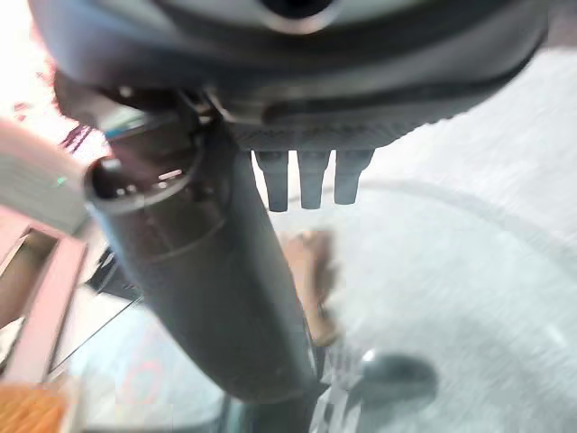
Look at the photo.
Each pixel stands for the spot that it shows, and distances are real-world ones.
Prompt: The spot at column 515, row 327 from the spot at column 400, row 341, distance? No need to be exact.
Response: 17 cm.

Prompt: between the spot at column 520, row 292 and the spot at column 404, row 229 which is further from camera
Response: The spot at column 404, row 229.

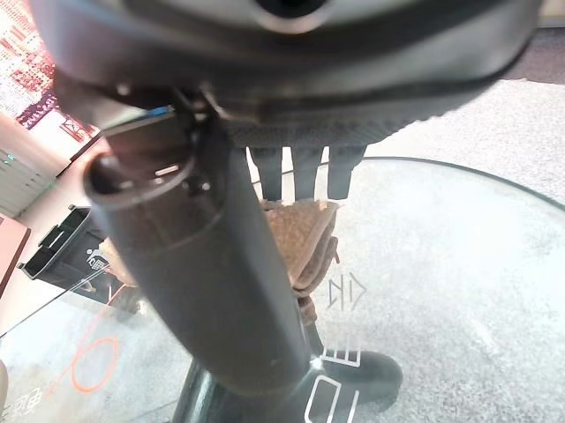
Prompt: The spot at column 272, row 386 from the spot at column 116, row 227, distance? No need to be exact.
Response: 8 cm.

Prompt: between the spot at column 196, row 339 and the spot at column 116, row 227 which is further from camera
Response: The spot at column 196, row 339.

